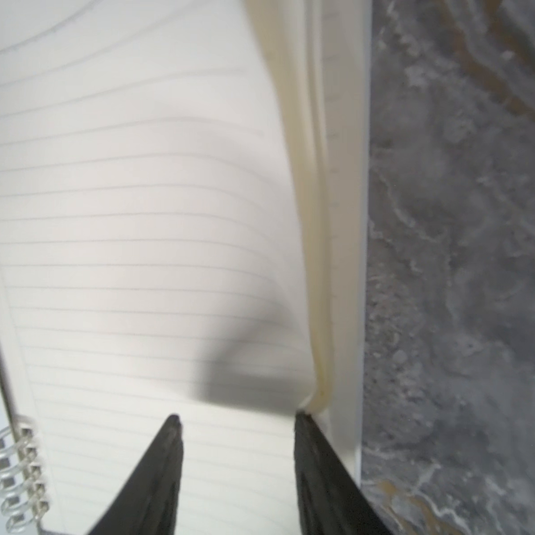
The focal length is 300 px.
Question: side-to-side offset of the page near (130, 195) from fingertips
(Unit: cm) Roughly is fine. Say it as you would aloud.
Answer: Three centimetres left.

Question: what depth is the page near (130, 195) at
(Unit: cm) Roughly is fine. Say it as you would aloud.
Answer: Nine centimetres.

